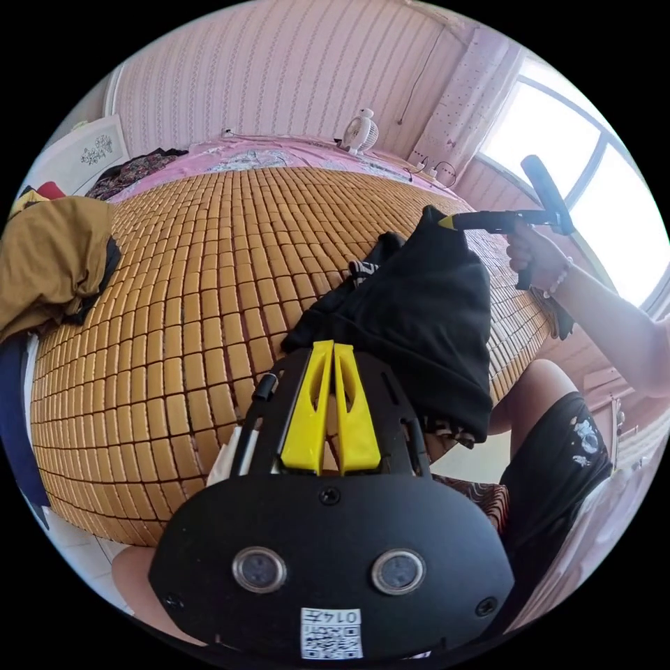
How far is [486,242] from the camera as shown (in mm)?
615

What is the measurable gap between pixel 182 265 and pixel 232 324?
0.471ft

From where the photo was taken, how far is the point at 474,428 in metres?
0.162

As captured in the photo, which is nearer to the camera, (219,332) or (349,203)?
(219,332)

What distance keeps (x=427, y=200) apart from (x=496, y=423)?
0.833m

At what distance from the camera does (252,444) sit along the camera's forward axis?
0.206 feet

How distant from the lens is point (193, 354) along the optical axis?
177mm

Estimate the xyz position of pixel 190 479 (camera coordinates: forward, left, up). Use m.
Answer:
(0.121, 0.134, -0.124)

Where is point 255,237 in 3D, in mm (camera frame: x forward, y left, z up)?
(287, 139, 175)

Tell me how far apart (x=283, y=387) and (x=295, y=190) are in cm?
53.1

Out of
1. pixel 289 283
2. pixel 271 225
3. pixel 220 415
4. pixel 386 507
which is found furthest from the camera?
pixel 271 225

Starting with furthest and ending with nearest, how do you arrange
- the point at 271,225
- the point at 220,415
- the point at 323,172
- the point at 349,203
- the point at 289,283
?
the point at 323,172
the point at 349,203
the point at 271,225
the point at 289,283
the point at 220,415

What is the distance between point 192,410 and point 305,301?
0.178 m

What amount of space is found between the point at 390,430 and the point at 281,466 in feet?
0.139

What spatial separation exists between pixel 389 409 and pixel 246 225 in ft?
1.232

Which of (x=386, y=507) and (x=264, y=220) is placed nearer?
(x=386, y=507)

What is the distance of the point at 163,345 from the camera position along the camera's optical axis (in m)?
0.169

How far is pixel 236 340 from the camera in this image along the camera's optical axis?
199mm

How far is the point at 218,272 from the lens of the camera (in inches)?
9.19

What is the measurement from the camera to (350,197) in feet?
1.484

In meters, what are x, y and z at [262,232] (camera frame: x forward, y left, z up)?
(0.297, 0.133, 0.191)

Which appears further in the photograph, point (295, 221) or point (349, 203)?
point (349, 203)

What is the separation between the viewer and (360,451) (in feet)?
0.207
